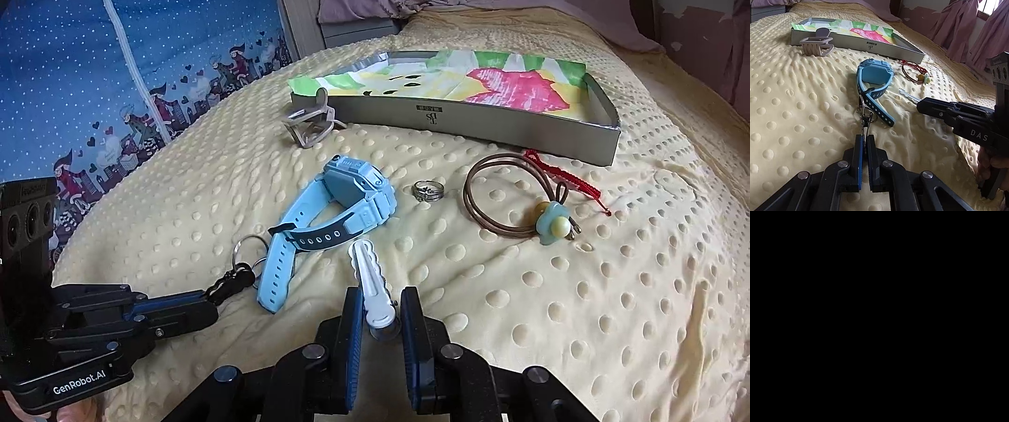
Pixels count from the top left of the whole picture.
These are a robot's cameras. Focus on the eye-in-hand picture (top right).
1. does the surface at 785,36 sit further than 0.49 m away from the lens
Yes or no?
no
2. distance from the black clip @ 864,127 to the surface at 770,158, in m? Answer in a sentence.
That's roughly 0.103 m.
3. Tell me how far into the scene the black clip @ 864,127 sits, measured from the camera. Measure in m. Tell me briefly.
0.137 m.
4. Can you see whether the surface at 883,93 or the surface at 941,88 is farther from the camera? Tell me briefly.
The surface at 941,88.
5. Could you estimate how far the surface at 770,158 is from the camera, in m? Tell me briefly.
Estimated at 0.075 m.
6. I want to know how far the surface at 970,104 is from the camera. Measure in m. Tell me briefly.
Close to 0.188 m.
